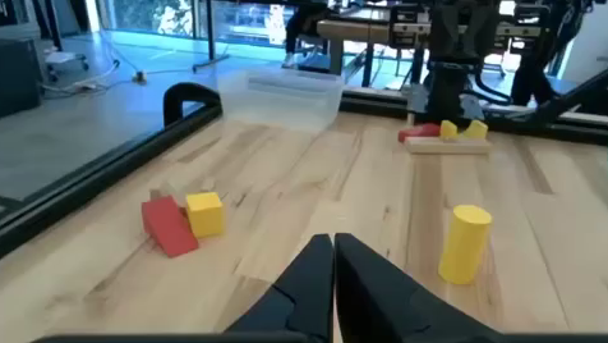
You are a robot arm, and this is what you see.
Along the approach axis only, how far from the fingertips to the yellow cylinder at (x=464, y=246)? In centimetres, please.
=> 19.4 cm
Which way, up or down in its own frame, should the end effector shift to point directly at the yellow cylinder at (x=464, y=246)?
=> down
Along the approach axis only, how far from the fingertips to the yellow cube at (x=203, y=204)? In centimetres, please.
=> 25.5 cm
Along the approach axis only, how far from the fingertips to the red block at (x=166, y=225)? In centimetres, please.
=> 24.3 cm
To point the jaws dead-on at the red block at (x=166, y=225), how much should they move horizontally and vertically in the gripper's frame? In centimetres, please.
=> 12.7 cm left, then 11.1 cm down
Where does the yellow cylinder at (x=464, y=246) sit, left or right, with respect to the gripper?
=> right
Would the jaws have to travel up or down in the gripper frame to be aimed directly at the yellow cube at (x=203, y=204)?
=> down
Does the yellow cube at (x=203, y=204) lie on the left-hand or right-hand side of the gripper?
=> left
